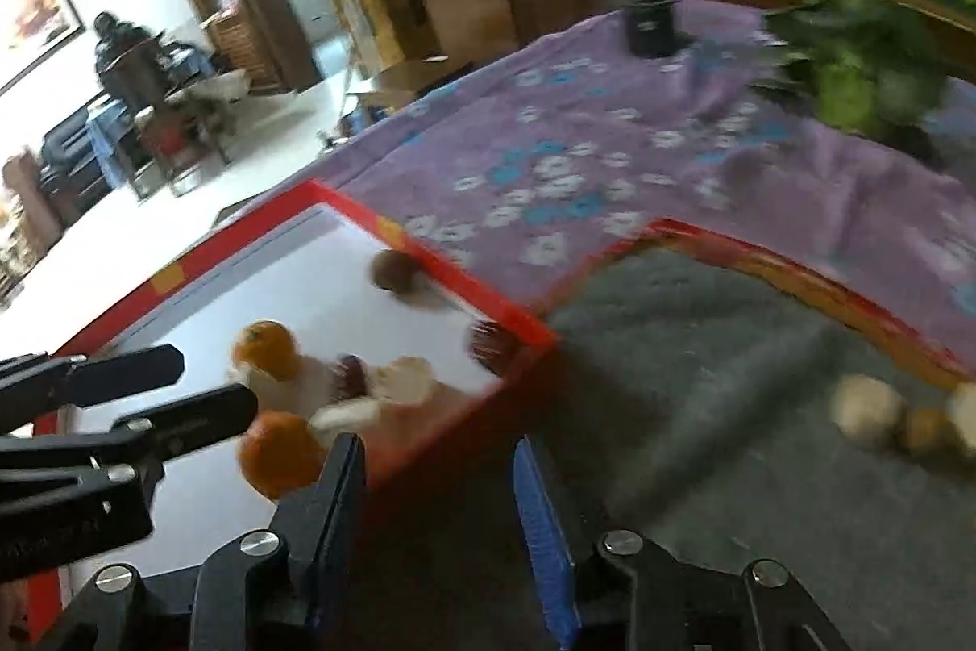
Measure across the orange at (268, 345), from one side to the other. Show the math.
True size ≈ 2.4 cm
Edge pixels: (262, 370), (275, 322)
Size in pixels = √((275 − 262)² + (370 − 322)²) = 50 px
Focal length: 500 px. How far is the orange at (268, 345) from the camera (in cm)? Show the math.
Depth = focal length × true size / size in pixels = 500 × 2.4 / 50 = 24.0 cm
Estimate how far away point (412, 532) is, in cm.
17.3
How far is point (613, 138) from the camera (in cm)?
32.4
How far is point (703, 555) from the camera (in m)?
0.135
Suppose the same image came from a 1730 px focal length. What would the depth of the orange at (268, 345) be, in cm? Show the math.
Depth = focal length × true size / size in pixels = 1730 × 2.4 / 50 = 83.0 cm
